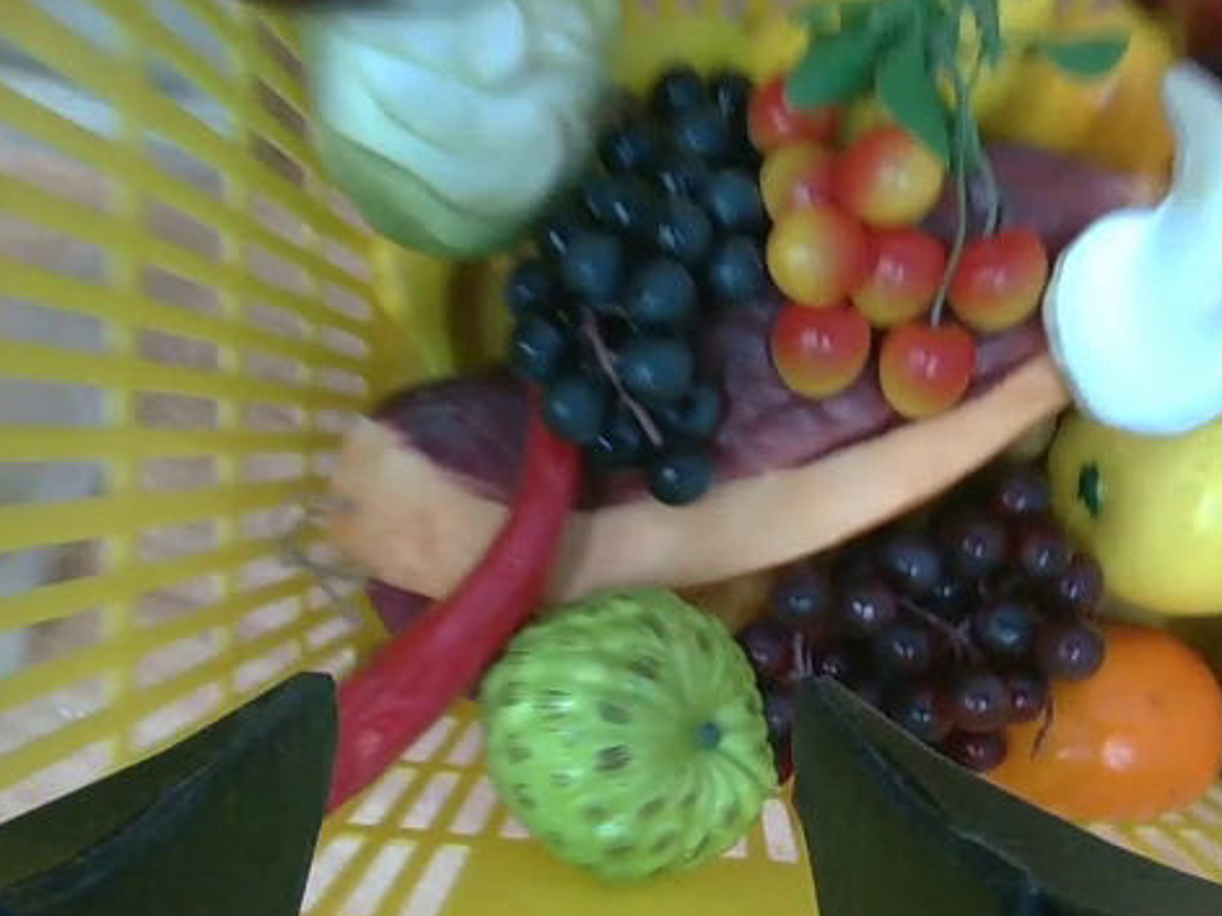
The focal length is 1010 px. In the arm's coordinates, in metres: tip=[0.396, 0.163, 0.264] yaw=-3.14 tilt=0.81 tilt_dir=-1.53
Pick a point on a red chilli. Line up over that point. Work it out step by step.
Red chilli: pixel (463, 616)
Spot straight below the gripper: (594, 624)
Offset right in the image: about -0.034 m
Offset up in the image: about 0.000 m
Image right, in the arm's axes = (cos(yaw), sin(yaw)) = (cos(-3.14), sin(-3.14)) = (-1.000, -0.002)
Image up, in the arm's axes = (-sin(yaw), cos(yaw)) = (0.002, -1.000)
Move = offset right * image right + offset up * image up = -0.034 * (-1.000, -0.002) + 0.000 * (0.002, -1.000) = (0.034, 0.000) m
Goal = tip + move = (0.396, 0.163) + (0.034, 0.000) = (0.430, 0.163) m
Length of the move = sqrt(0.034^2 + 0.000^2) = 0.034 m
Lined up to begin with (within 0.02 m)? 0.034 >= 0.02, so no
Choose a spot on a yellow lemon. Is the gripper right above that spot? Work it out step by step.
Yellow lemon: pixel (1197, 499)
Spot straight below the gripper: (594, 624)
Offset right in the image: about 0.162 m
Offset up in the image: about 0.031 m
Image right, in the arm's axes = (cos(yaw), sin(yaw)) = (cos(-3.14), sin(-3.14)) = (-1.000, -0.002)
Image up, in the arm's axes = (-sin(yaw), cos(yaw)) = (0.002, -1.000)
Move = offset right * image right + offset up * image up = 0.162 * (-1.000, -0.002) + 0.031 * (0.002, -1.000) = (-0.162, -0.031) m
Goal = tip + move = (0.396, 0.163) + (-0.162, -0.031) = (0.234, 0.132) m
Length of the move = sqrt((-0.162)^2 + (-0.031)^2) = 0.165 m
Lined up (within 0.02 m)? 0.165 >= 0.02, so no
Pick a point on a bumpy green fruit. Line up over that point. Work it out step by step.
Bumpy green fruit: pixel (626, 733)
Spot straight below the gripper: (594, 624)
Offset right in the image: about 0.008 m
Offset up in the image: about -0.024 m
Image right, in the arm's axes = (cos(yaw), sin(yaw)) = (cos(-3.14), sin(-3.14)) = (-1.000, -0.002)
Image up, in the arm's axes = (-sin(yaw), cos(yaw)) = (0.002, -1.000)
Move = offset right * image right + offset up * image up = 0.008 * (-1.000, -0.002) + (-0.024) * (0.002, -1.000) = (-0.008, 0.024) m
Goal = tip + move = (0.396, 0.163) + (-0.008, 0.024) = (0.388, 0.187) m
Length of the move = sqrt((-0.008)^2 + 0.024^2) = 0.025 m
Lined up to begin with (within 0.02 m)? 0.025 >= 0.02, so no
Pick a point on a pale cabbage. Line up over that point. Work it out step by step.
Pale cabbage: pixel (470, 84)
Spot straight below the gripper: (594, 624)
Offset right in the image: about -0.030 m
Offset up in the image: about 0.130 m
Image right, in the arm's axes = (cos(yaw), sin(yaw)) = (cos(-3.14), sin(-3.14)) = (-1.000, -0.002)
Image up, in the arm's axes = (-sin(yaw), cos(yaw)) = (0.002, -1.000)
Move = offset right * image right + offset up * image up = -0.030 * (-1.000, -0.002) + 0.130 * (0.002, -1.000) = (0.030, -0.130) m
Goal = tip + move = (0.396, 0.163) + (0.030, -0.130) = (0.426, 0.033) m
Length of the move = sqrt(0.030^2 + (-0.130)^2) = 0.133 m
Lined up to begin with (within 0.02 m)? 0.133 >= 0.02, so no
